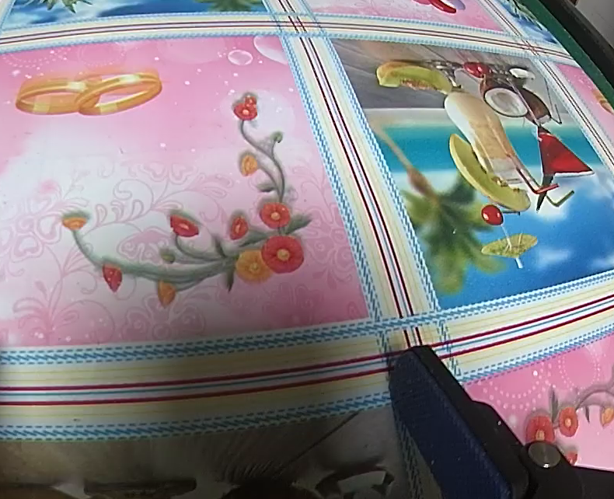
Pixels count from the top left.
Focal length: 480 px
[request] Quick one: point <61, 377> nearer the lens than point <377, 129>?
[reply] Yes
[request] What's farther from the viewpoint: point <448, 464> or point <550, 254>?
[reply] point <550, 254>
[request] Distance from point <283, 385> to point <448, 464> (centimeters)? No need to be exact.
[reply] 5
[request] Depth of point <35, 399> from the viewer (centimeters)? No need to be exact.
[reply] 10
